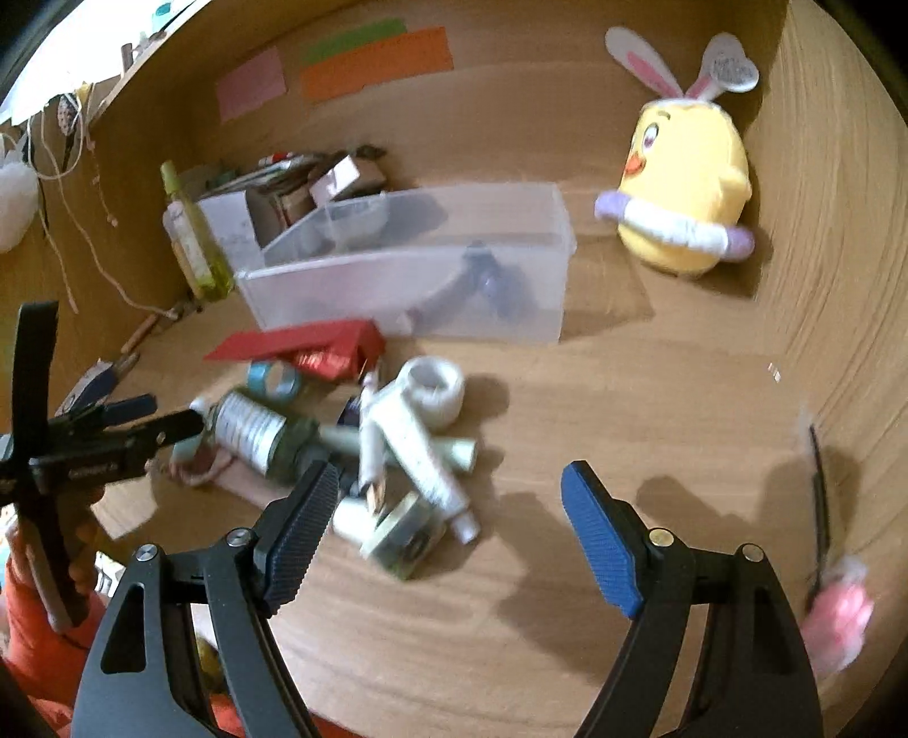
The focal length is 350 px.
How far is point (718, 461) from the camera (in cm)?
14.8
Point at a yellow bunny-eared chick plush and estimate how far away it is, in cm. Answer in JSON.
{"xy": [685, 165], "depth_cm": 19.2}
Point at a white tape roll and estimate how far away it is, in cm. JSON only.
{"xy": [440, 408], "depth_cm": 18.3}
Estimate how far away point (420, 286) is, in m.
0.225
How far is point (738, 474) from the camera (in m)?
0.139
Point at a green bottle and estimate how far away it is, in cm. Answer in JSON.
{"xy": [209, 275], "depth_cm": 38.2}
